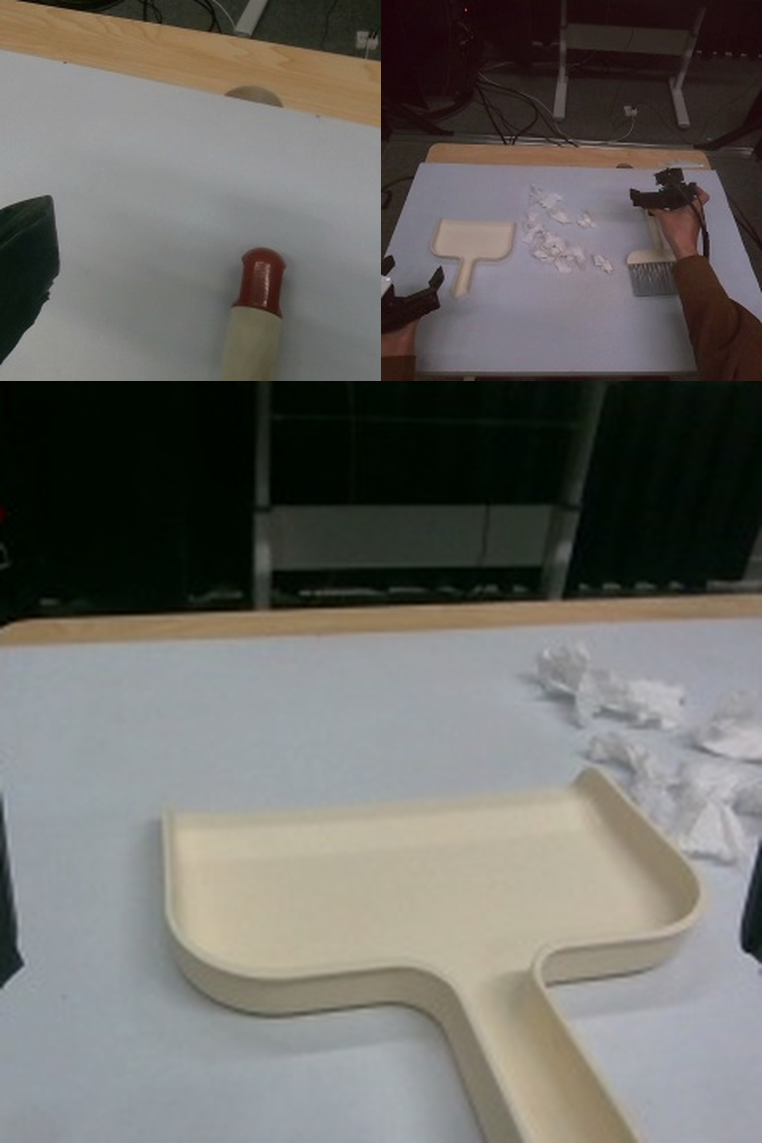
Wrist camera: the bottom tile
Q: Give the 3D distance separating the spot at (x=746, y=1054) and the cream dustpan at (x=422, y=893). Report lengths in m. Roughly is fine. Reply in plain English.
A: Measured in 3D, the distance from the spot at (x=746, y=1054) to the cream dustpan at (x=422, y=893) is 0.10 m.
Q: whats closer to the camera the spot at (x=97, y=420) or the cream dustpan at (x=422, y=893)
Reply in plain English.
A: Weighing the spot at (x=97, y=420) against the cream dustpan at (x=422, y=893) for camera distance, the nearer is the cream dustpan at (x=422, y=893).
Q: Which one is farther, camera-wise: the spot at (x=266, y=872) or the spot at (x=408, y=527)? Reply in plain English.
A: From the camera's viewpoint, the farther of the spot at (x=266, y=872) and the spot at (x=408, y=527) is the spot at (x=408, y=527).
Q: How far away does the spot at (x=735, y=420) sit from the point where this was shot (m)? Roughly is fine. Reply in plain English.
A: The spot at (x=735, y=420) sits 2.36 m from the camera.
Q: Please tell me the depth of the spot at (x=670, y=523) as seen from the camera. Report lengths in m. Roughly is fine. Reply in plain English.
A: From the lens, the spot at (x=670, y=523) is about 2.48 m away.
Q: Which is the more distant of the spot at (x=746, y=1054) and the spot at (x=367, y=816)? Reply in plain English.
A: Comparing how far the spot at (x=746, y=1054) and the spot at (x=367, y=816) are from the camera, the farther is the spot at (x=367, y=816).
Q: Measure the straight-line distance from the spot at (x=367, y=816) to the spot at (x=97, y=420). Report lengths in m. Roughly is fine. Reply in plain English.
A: Taking depth into account, the spot at (x=367, y=816) and the spot at (x=97, y=420) are 1.69 m apart.
